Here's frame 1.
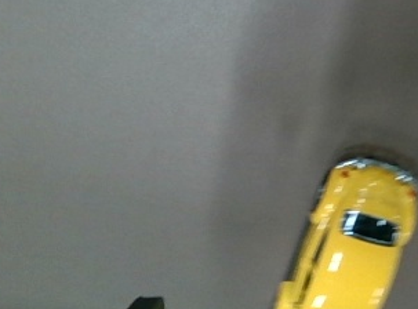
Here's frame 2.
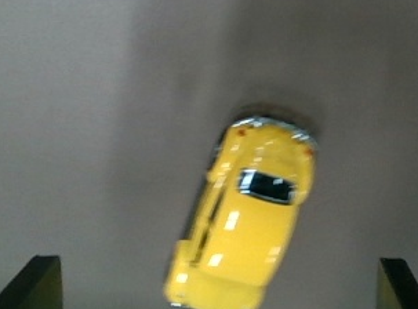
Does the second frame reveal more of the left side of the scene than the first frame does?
no
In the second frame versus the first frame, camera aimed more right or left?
right
